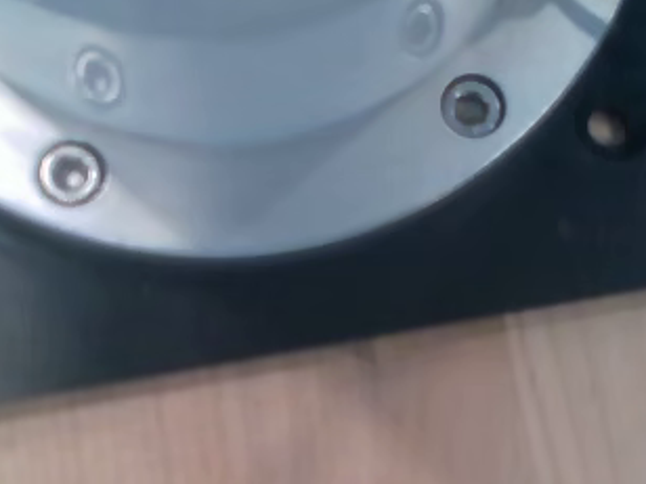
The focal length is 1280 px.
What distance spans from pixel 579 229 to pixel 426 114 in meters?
0.029

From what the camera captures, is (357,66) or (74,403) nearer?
(357,66)

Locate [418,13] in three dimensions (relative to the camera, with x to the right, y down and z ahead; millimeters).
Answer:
(12, -28, 156)

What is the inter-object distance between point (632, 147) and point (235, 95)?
0.207 ft

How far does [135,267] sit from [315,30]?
0.166ft

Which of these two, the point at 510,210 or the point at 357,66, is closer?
the point at 357,66

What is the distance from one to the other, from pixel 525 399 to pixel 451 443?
12 millimetres

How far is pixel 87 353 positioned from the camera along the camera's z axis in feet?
0.585

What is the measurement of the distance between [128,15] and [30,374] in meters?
0.062

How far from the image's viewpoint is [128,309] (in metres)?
0.180

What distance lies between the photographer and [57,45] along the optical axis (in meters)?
0.153

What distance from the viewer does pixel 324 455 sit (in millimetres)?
181

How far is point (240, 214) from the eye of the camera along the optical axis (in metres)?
0.172

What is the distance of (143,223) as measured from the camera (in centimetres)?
17.1

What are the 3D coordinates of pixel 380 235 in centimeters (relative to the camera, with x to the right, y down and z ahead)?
(0.8, -0.1, 18.2)

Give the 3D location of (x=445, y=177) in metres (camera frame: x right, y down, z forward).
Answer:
(0.017, -0.009, 0.174)

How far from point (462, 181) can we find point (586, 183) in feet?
0.071

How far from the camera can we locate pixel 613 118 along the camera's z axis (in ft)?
0.619

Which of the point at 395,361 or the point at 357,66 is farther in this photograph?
the point at 395,361

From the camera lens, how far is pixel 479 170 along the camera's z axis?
17.5 cm

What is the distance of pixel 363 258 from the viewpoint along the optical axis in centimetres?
18.2
